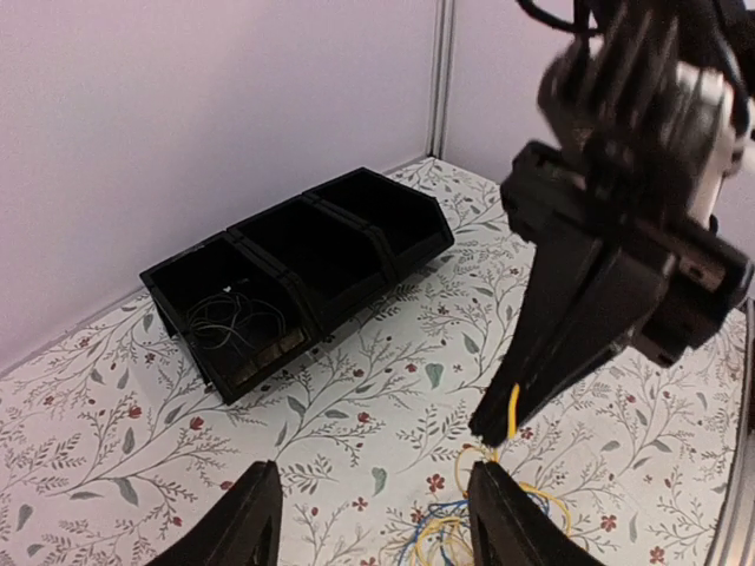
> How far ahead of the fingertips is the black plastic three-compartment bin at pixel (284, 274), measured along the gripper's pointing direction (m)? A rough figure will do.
0.30m
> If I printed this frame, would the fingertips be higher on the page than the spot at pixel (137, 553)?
yes
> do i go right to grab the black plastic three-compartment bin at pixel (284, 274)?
no
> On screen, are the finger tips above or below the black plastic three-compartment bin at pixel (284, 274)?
below
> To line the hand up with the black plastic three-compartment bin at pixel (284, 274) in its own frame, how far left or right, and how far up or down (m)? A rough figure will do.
0.09m left, 0.08m down
